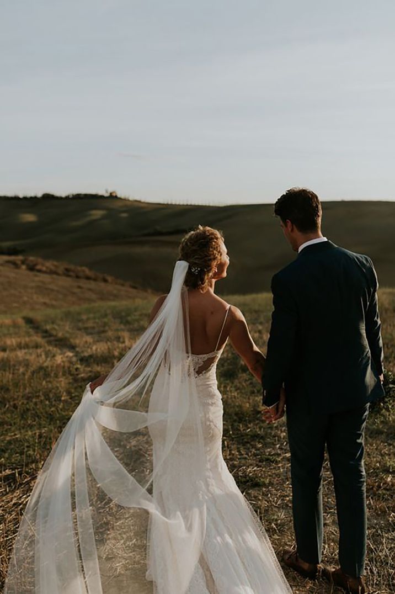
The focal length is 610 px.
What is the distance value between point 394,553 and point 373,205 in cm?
7089

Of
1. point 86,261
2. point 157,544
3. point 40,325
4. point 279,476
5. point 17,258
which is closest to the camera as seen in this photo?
point 157,544

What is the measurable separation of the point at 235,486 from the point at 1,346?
41.4 ft

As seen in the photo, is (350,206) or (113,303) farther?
(350,206)

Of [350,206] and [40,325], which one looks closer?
[40,325]

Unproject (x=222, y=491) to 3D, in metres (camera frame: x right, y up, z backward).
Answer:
(0.19, -1.46, -4.62)

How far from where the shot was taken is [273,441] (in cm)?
777

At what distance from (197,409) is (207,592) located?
48.7 inches

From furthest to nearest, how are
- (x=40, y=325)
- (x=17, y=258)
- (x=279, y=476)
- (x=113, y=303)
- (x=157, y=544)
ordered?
(x=17, y=258)
(x=113, y=303)
(x=40, y=325)
(x=279, y=476)
(x=157, y=544)

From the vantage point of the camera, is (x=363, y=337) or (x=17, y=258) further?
(x=17, y=258)

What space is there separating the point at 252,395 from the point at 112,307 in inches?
644

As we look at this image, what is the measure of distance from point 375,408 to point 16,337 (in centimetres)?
1397

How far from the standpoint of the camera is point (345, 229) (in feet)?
204

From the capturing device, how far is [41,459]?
7301 mm

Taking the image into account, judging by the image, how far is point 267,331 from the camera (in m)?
16.2

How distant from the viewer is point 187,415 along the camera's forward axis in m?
4.61

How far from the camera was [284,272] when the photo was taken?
411 centimetres

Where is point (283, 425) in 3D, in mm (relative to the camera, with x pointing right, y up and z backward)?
(1171, -1759, -8383)

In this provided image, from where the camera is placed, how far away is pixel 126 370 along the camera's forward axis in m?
4.88

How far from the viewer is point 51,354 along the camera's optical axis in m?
14.3

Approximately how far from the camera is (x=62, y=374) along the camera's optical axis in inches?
469

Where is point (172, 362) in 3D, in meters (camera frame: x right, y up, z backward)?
(-0.19, -0.50, -4.65)

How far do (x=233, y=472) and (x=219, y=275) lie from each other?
3.01m
